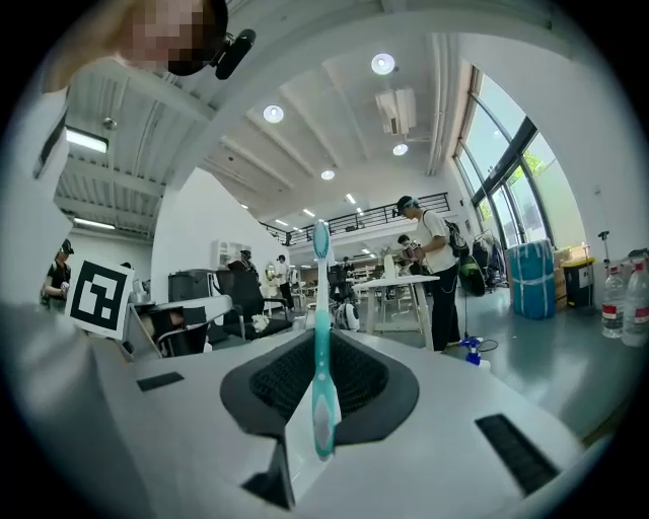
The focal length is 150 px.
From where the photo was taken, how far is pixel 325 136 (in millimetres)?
4594

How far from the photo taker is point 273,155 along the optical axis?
5.24m

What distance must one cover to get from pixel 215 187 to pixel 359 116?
184.36 inches

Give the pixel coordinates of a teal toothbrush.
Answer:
(321,284)

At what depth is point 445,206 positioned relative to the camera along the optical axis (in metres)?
4.62

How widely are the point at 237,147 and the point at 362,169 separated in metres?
4.87

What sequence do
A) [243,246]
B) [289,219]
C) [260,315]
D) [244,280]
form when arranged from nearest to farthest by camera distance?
[260,315], [244,280], [243,246], [289,219]

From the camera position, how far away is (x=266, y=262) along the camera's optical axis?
14.455ft

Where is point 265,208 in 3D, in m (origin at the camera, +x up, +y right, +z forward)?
(2.596, -3.262, 7.721)

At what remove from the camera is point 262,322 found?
3.568 feet

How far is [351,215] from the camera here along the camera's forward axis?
21.270 feet

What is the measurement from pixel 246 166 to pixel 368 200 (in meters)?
5.11

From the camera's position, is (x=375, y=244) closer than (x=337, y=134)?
No

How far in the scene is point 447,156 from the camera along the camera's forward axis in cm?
372.4

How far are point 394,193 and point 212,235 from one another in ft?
19.75

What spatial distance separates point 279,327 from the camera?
120.1 cm

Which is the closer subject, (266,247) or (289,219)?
(266,247)

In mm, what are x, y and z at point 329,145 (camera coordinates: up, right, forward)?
(4110, 118, 4939)
